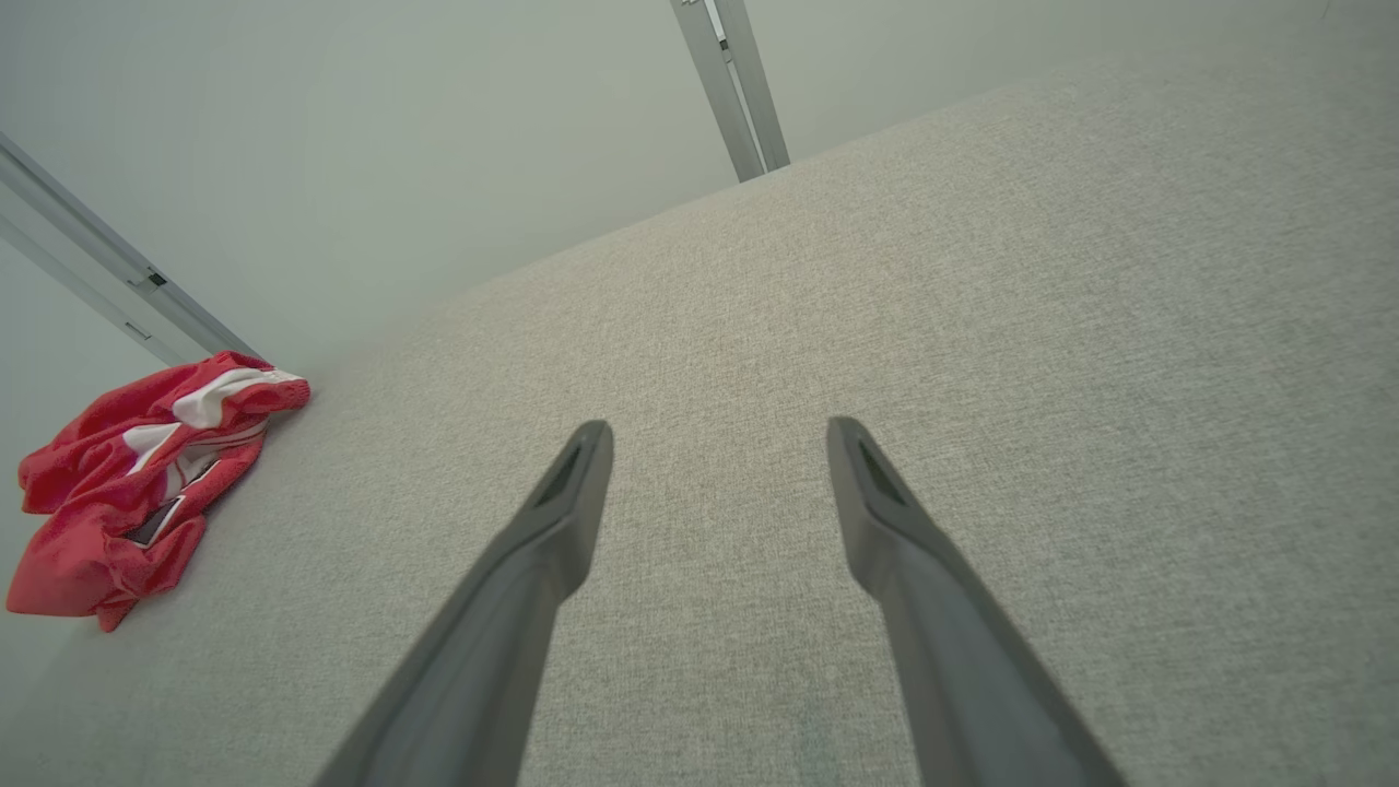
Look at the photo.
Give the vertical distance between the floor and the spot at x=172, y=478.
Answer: 3.0 cm
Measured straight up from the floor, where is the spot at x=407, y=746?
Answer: 14.4 cm
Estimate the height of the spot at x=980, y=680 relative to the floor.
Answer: 11.8 cm
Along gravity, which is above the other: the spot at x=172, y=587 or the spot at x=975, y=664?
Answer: the spot at x=975, y=664
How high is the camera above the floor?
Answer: 19.1 cm
